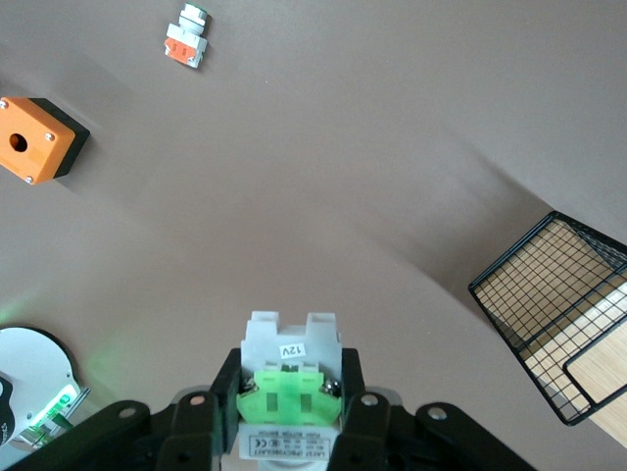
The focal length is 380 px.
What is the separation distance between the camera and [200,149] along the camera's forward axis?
0.500 meters

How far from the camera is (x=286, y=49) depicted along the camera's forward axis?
17.88 inches

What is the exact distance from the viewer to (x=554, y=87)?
45.6cm

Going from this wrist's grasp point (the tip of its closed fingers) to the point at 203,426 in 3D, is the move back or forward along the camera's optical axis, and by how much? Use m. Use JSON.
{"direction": "back", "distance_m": 0.063}

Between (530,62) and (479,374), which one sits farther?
(479,374)

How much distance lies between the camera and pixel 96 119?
0.492 metres

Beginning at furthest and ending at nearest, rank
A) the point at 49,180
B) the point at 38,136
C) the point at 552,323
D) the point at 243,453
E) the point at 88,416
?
the point at 88,416 > the point at 49,180 > the point at 38,136 > the point at 552,323 > the point at 243,453

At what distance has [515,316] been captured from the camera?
0.452 m

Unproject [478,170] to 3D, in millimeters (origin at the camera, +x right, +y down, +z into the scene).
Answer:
(212, -91, 494)

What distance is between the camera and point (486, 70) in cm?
45.3

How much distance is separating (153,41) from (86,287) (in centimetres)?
37.2

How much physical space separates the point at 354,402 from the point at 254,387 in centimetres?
3.8

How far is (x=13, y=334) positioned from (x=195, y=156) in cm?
42.1

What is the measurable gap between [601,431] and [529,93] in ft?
1.874

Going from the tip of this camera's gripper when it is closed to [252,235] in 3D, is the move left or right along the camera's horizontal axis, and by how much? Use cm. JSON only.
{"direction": "left", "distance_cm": 8.1}

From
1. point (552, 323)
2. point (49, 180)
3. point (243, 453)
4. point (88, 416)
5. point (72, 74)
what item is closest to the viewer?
point (243, 453)

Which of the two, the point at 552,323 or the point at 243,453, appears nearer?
the point at 243,453

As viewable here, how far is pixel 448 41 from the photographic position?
1.456ft

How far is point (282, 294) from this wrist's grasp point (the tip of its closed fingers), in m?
0.409

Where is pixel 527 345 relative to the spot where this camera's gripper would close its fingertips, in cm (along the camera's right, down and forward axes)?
(24.0, 5.3, 24.6)

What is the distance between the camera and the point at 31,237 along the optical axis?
55.5 centimetres

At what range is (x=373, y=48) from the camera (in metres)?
0.450

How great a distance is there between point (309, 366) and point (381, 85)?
41.1 centimetres

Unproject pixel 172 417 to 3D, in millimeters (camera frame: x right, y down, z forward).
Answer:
(-44, 54, 115)

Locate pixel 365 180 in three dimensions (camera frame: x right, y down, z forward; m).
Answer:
(0.066, -0.079, 0.505)

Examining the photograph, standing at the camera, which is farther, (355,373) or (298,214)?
(298,214)

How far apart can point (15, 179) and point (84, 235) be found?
0.383ft
